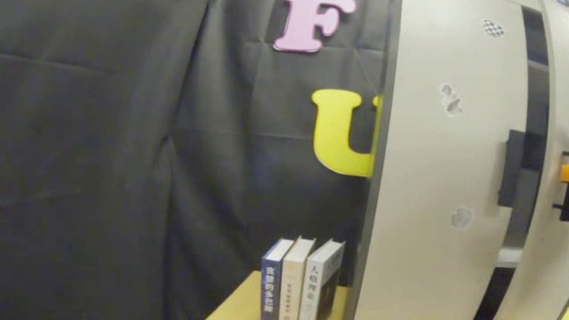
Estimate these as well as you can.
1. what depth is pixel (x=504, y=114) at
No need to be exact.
16in.
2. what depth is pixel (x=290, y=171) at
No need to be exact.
40in.
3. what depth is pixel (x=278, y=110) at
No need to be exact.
40in.
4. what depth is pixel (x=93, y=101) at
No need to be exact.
27in.
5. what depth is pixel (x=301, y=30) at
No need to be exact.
41in.
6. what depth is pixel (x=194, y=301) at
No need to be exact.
42in.
